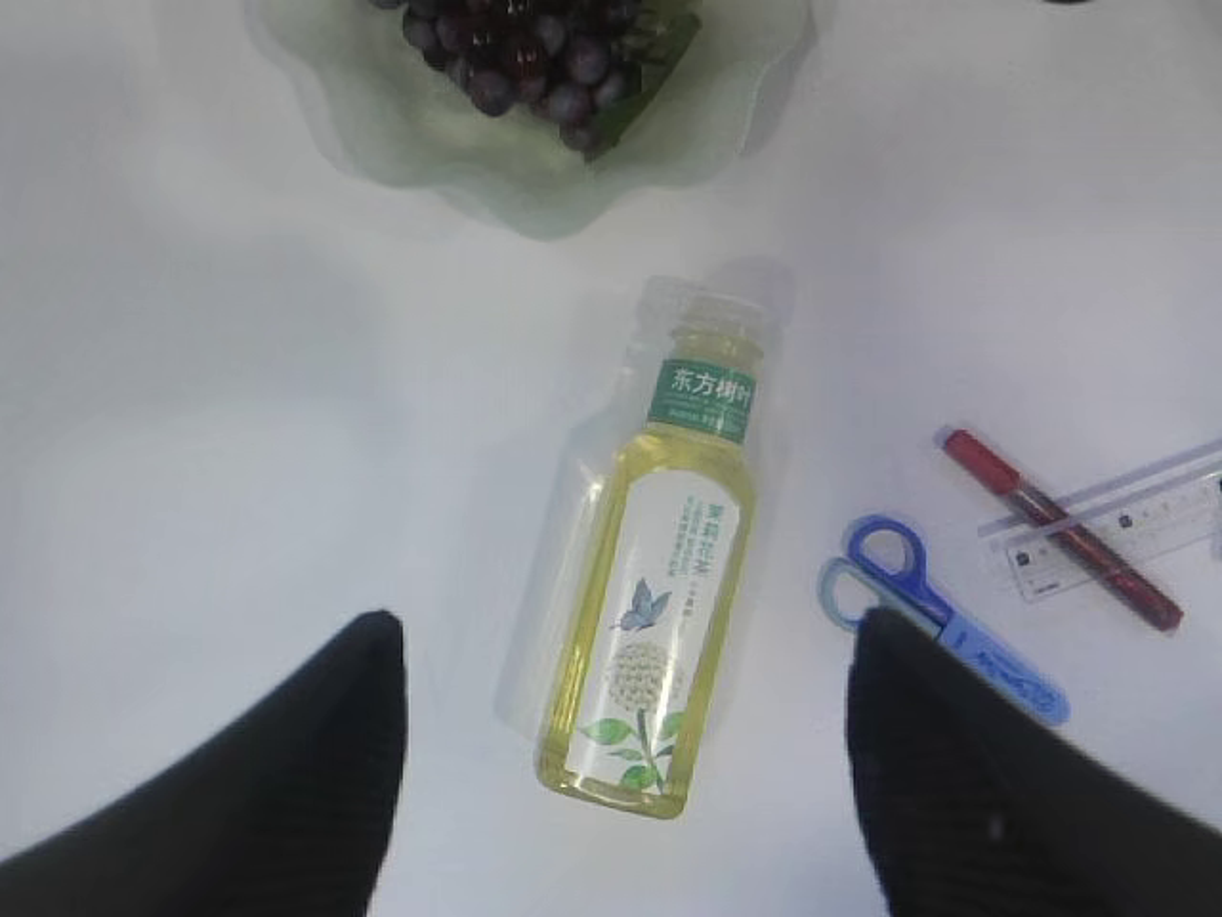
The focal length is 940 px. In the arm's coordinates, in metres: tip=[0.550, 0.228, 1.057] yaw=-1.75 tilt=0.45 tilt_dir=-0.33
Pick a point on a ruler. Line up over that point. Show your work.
Ruler: pixel (1156, 511)
Where the gripper would land: (572, 548)
Gap right in the image ≈ 0.260 m
Gap up in the image ≈ 0.019 m
Image right, in the arm's axes = (cos(yaw), sin(yaw)) = (cos(-1.75), sin(-1.75)) = (-0.178, -0.984)
Image up, in the arm's axes = (-sin(yaw), cos(yaw)) = (0.984, -0.178)
Move = gap right * image right + gap up * image up = 0.260 * (-0.178, -0.984) + 0.019 * (0.984, -0.178) = (-0.028, -0.259) m
Goal = tip + move = (0.550, 0.228) + (-0.028, -0.259) = (0.522, -0.031) m
Length of the move = sqrt((-0.028)^2 + (-0.259)^2) = 0.261 m
Lined up before moving (within 0.02 m)? 0.261 >= 0.02, so no
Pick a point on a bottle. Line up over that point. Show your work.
Bottle: pixel (669, 545)
Where the gripper would land: (572, 548)
Gap right in the image ≈ 0.035 m
Gap up in the image ≈ 0.004 m
Image right, in the arm's axes = (cos(yaw), sin(yaw)) = (cos(-1.75), sin(-1.75)) = (-0.178, -0.984)
Image up, in the arm's axes = (-sin(yaw), cos(yaw)) = (0.984, -0.178)
Move = gap right * image right + gap up * image up = 0.035 * (-0.178, -0.984) + 0.004 * (0.984, -0.178) = (-0.002, -0.035) m
Goal = tip + move = (0.550, 0.228) + (-0.002, -0.035) = (0.548, 0.193) m
Length of the move = sqrt((-0.002)^2 + (-0.035)^2) = 0.035 m
Lined up before moving (within 0.02 m)? 0.035 >= 0.02, so no
